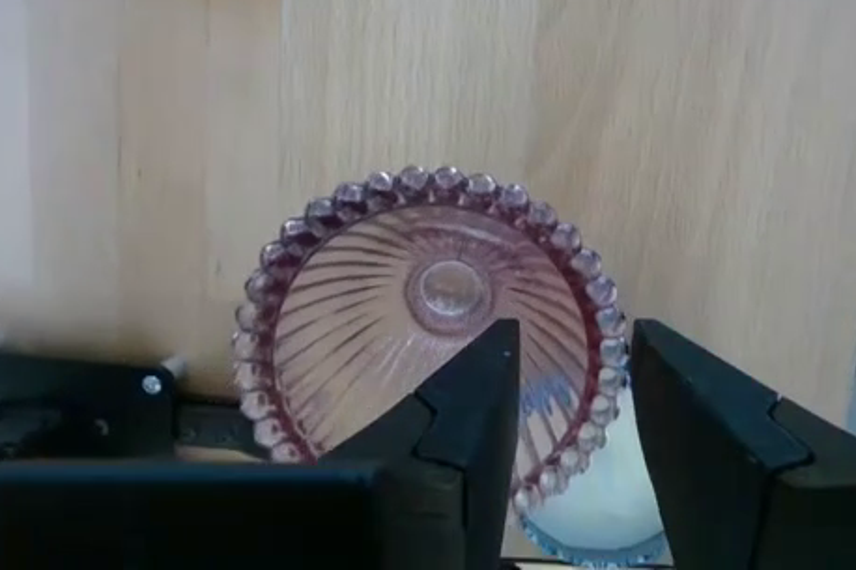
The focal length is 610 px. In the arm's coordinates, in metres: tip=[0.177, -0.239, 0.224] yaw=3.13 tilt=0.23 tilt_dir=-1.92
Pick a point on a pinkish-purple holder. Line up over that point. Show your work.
Pinkish-purple holder: at (447, 288)
Going straight down, the gripper lands at: (564, 327)
Gap right in the image ≈ -0.023 m
Gap up in the image ≈ 0.006 m
Image right, in the arm's axes = (cos(yaw), sin(yaw)) = (cos(3.13), sin(3.13)) = (-1.000, 0.012)
Image up, in the arm's axes = (-sin(yaw), cos(yaw)) = (-0.012, -1.000)
Move = gap right * image right + gap up * image up = -0.023 * (-1.000, 0.012) + 0.006 * (-0.012, -1.000) = (0.023, -0.006) m
Goal = tip + move = (0.177, -0.239) + (0.023, -0.006) = (0.200, -0.245) m
Length of the move = sqrt(0.023^2 + (-0.006)^2) = 0.024 m
Already lined up (within 0.02 m)? 0.024 >= 0.02, so no
